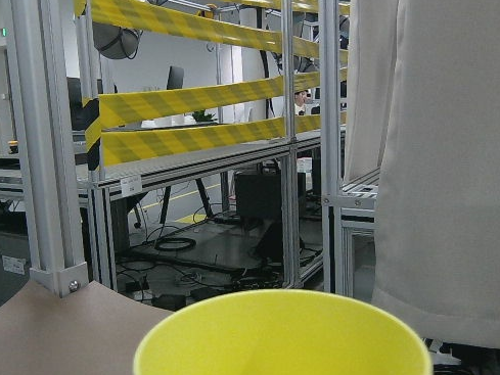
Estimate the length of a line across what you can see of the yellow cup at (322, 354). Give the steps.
Actual span ≈ 7.4 cm
Endpoints: (134, 354), (429, 354)
Span in pixels = 429 − 134 = 295 px
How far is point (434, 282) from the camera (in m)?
0.818
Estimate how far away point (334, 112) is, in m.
0.879
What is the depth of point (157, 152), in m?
1.428
